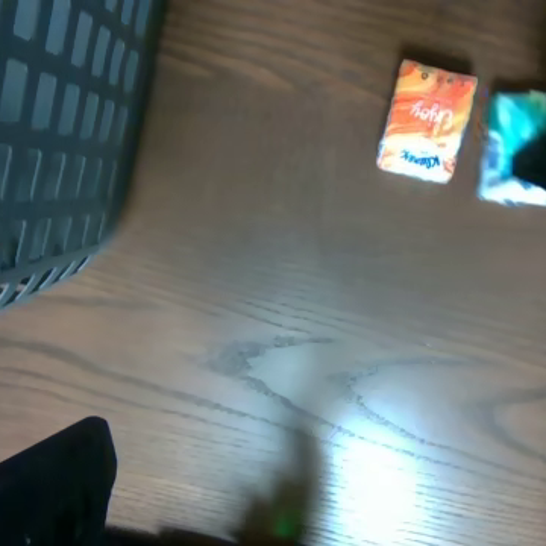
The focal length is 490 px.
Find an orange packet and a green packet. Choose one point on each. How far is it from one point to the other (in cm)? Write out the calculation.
Orange packet: at (429, 119), depth ~ 33.6 cm
Green packet: at (517, 144), depth ~ 33.5 cm
Gap in the image plane ~ 6.2 cm
Depth gap = 33.6 - 33.5 = 0.1 cm
Distance = sqrt(gap in the image plane**2 + depth gap**2) = sqrt(6.2**2 + 0.1**2) = 6.2 cm
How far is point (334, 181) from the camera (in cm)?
37.6
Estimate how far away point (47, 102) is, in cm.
23.5
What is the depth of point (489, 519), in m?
0.406
